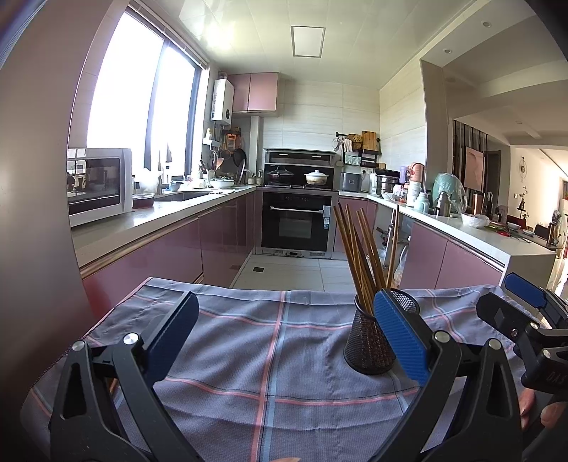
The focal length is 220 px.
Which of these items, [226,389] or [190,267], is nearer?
[226,389]

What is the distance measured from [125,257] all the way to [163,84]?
5.648ft

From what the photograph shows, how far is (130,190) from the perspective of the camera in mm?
674

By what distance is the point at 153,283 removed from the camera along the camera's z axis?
40.4 centimetres

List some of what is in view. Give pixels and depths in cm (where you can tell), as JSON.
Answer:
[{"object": "oven", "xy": [296, 222], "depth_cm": 246.6}, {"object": "chopsticks", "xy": [362, 256], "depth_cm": 26.4}, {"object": "microwave", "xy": [96, 185]}]

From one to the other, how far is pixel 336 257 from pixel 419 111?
6.057 ft

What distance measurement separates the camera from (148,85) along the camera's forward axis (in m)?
1.184

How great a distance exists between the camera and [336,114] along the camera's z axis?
262.4cm

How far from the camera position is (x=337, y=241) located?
2.481m

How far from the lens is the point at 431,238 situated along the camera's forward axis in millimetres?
1032

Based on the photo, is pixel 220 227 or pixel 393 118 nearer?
pixel 220 227

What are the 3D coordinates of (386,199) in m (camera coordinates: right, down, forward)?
(0.906, -0.272, 1.823)

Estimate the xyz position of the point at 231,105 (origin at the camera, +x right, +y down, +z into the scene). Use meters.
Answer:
(-0.692, -1.560, 2.371)

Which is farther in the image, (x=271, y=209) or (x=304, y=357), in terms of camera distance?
(x=271, y=209)

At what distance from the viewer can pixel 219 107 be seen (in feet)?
7.070

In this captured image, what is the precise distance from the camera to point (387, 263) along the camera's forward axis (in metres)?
1.781

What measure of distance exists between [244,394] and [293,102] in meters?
3.098

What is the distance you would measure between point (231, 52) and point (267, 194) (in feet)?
5.614
